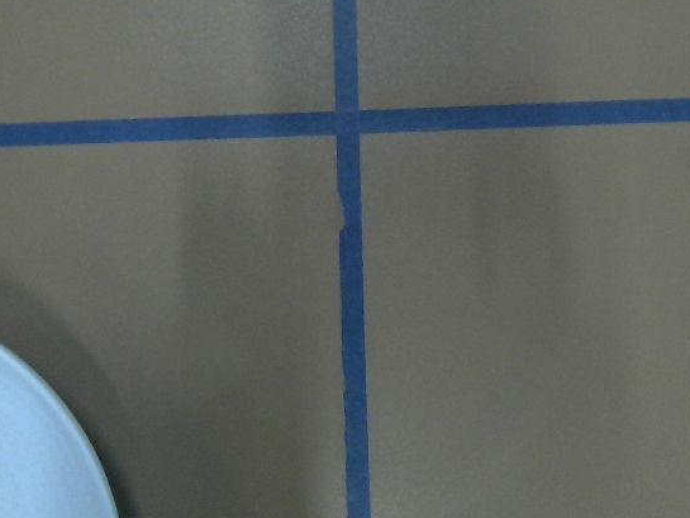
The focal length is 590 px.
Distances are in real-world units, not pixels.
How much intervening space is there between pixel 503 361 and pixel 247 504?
12.3 cm

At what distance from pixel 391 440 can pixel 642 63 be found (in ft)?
0.625

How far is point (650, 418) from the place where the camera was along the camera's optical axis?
0.811 ft

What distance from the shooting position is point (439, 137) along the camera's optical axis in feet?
0.808

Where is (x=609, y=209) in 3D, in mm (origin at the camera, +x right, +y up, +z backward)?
(111, 21, -246)

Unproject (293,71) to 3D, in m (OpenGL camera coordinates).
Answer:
(-0.022, 0.080, -0.246)

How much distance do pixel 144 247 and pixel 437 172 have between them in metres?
0.128

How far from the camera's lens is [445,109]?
0.246 metres

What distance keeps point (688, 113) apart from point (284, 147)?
6.72 inches

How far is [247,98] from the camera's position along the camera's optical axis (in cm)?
24.7

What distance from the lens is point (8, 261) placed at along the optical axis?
0.816ft

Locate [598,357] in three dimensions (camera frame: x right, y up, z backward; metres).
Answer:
(0.106, -0.041, -0.247)

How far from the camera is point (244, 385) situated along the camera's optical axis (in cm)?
24.8

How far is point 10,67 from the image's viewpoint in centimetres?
24.7

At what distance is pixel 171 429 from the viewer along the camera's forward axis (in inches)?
9.81

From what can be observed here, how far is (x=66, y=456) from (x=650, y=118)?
0.276 meters

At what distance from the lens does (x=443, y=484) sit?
24.8 centimetres

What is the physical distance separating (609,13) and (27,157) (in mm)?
255
